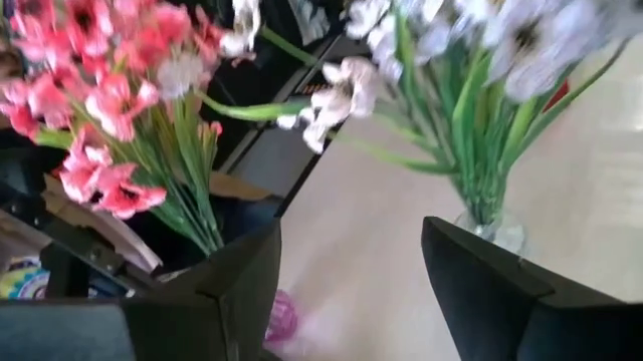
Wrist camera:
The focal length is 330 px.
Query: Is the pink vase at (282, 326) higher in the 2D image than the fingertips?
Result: No.
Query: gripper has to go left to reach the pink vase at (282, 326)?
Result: Yes.
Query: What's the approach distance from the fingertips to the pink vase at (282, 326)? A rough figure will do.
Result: That'd be 22cm.
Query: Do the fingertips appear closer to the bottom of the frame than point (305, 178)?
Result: Yes.
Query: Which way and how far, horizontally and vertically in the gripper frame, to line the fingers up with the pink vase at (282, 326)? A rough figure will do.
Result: The gripper should go 6cm to the left and 26cm down.
